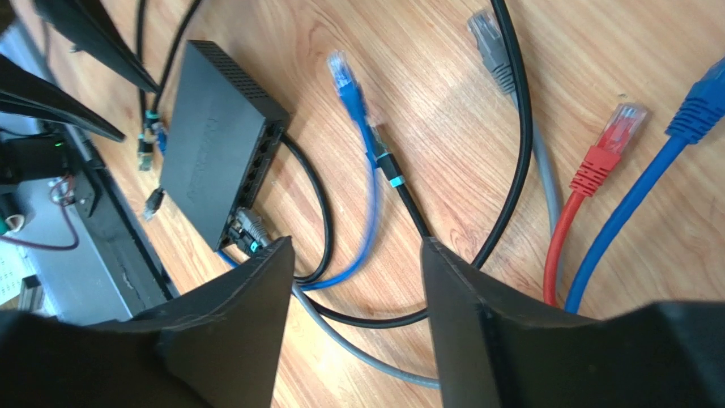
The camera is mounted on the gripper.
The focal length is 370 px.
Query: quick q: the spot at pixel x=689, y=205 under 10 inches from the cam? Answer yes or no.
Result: yes
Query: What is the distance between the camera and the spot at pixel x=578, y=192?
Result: 177 millimeters
